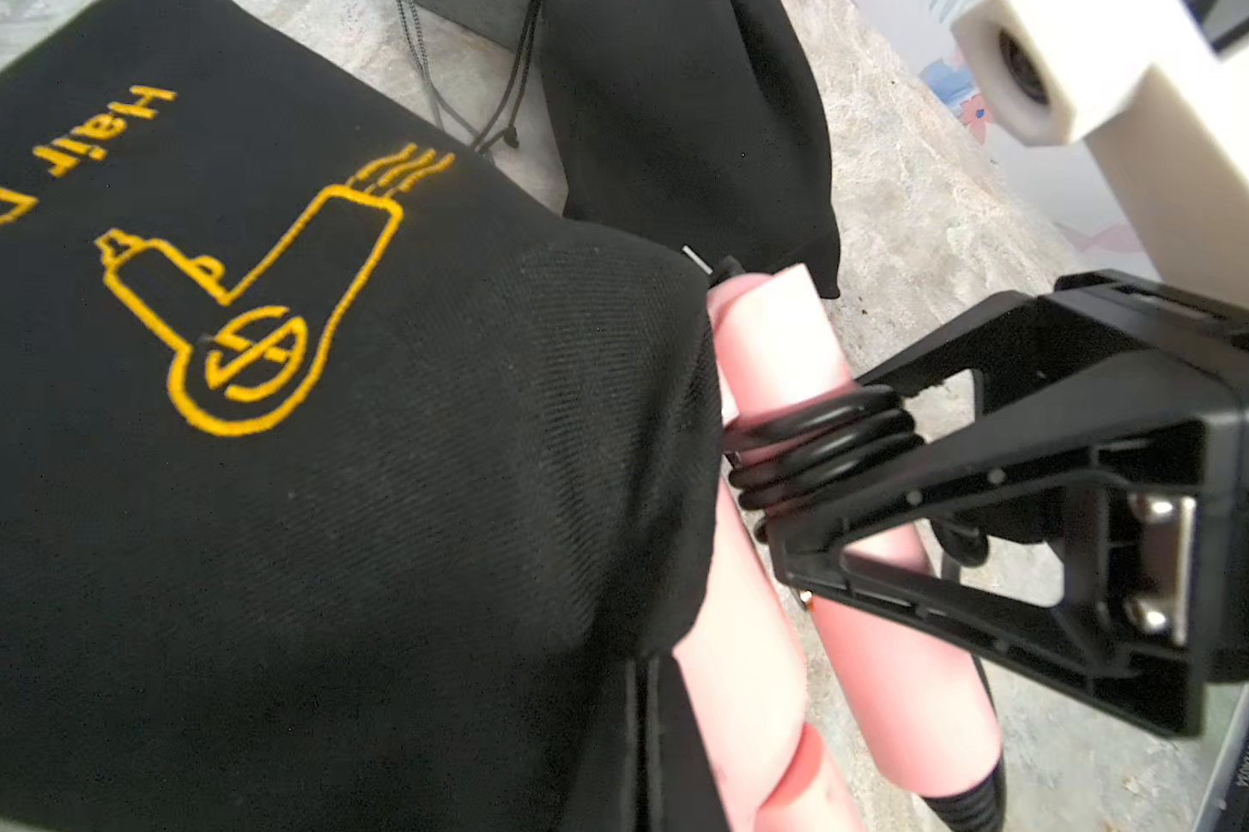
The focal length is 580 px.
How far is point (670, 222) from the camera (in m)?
0.28
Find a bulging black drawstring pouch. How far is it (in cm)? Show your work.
Pixel: (683, 100)
Edges: (558, 145), (820, 99)
Size in the image = √((820 − 558)² + (145 − 99)²) = 266 px
Real size ≈ 13.6 cm
Depth = focal length × real size / size in the image = 580 × 13.6 / 266 = 29.7 cm
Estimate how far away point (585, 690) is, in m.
0.08
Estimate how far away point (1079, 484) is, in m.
0.10
